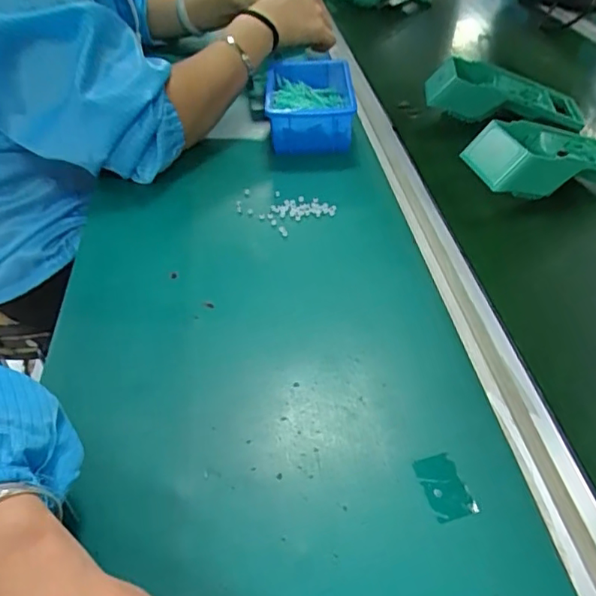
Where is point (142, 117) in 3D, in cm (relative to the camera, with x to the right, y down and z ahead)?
(-15.1, -17.6, 52.5)

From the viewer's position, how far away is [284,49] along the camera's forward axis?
0.688 m

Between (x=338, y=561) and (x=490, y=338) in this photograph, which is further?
(x=490, y=338)

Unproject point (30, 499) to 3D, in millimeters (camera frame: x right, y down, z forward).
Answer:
(-109, 82, 220)

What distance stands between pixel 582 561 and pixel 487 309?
0.198 metres

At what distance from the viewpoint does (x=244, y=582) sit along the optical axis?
278mm

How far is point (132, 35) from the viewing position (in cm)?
55.0

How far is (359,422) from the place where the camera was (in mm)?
345

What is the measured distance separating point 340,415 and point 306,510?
66 millimetres

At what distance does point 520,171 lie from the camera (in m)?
0.506

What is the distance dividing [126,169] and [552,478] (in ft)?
1.570

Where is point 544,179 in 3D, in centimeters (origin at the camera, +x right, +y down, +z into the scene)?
(23.5, -11.3, 51.3)

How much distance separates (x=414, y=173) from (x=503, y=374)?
27.9cm

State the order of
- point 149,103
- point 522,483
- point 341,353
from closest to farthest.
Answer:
1. point 522,483
2. point 341,353
3. point 149,103

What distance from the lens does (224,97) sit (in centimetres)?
61.2

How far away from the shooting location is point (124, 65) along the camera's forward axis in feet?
1.667

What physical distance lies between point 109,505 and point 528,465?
246 millimetres

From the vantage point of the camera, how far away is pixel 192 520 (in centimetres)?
30.4

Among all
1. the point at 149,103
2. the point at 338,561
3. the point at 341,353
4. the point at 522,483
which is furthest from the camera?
the point at 149,103

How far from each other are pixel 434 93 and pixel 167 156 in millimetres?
329

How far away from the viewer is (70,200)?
0.668 meters

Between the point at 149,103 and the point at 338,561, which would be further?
the point at 149,103
